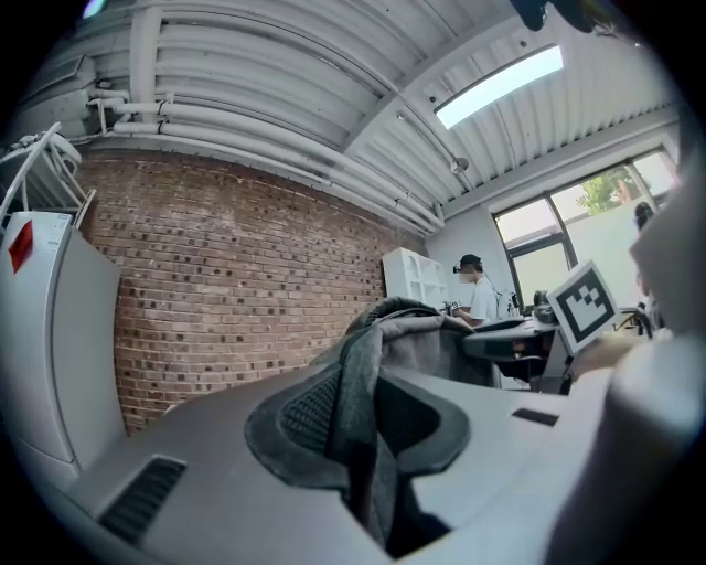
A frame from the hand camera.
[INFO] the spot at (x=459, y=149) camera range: 1.5 m
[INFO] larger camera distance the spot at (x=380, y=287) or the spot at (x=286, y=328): the spot at (x=380, y=287)
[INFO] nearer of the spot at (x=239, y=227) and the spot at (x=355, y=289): the spot at (x=239, y=227)
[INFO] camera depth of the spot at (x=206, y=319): 0.8 m
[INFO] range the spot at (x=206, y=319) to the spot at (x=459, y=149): 3.0 m
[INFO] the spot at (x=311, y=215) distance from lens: 1.5 m
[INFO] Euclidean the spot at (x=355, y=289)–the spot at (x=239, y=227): 1.1 m
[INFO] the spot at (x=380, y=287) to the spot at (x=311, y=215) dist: 1.0 m
